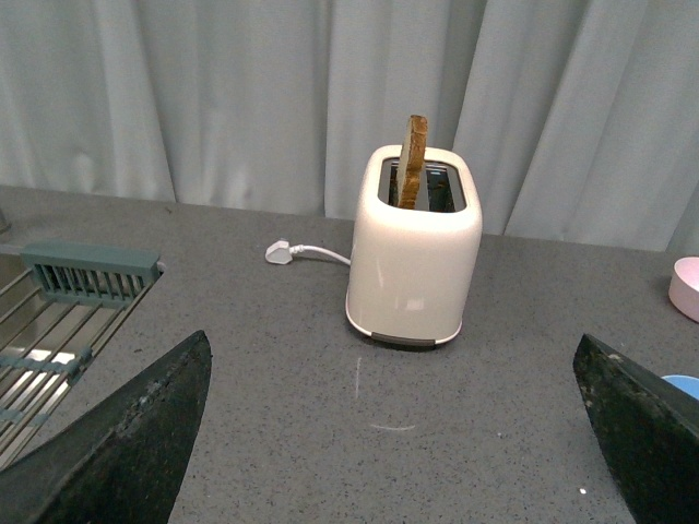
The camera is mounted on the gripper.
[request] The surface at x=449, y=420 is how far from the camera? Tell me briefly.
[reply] Roughly 417 millimeters from the viewpoint.
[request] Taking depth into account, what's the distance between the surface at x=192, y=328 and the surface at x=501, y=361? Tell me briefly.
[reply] Roughly 354 millimeters.
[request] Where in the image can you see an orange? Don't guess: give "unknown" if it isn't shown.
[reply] unknown
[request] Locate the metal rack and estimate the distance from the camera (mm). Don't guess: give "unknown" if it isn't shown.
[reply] x=56, y=317, 586 millimeters
